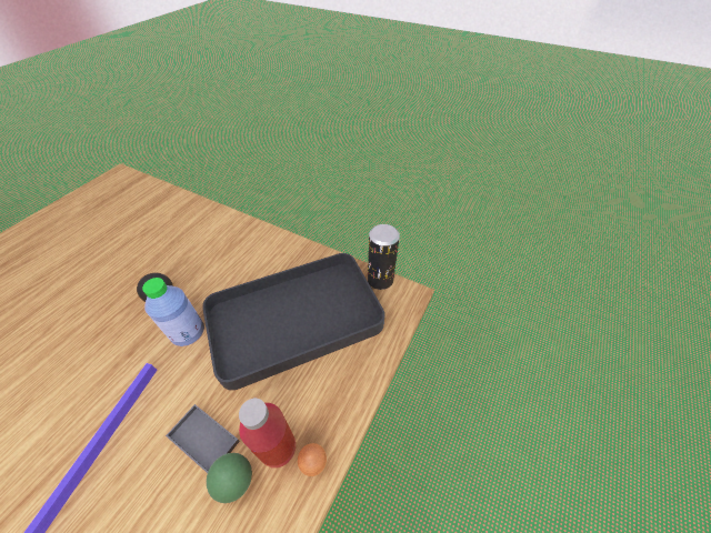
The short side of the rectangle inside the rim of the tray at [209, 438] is 49 mm.
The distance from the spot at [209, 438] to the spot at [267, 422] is 179 mm.
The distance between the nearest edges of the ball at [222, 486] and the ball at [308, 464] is 60 mm.
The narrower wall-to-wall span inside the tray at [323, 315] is 176 mm.
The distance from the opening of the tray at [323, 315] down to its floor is 30 mm.
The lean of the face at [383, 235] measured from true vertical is 89°.
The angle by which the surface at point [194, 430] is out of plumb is 90°.
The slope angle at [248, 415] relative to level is 0°.
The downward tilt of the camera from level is 50°.
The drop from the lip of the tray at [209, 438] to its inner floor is 9 mm.
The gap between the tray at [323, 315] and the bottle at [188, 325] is 10 mm.
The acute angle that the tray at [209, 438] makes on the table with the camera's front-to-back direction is 57°.
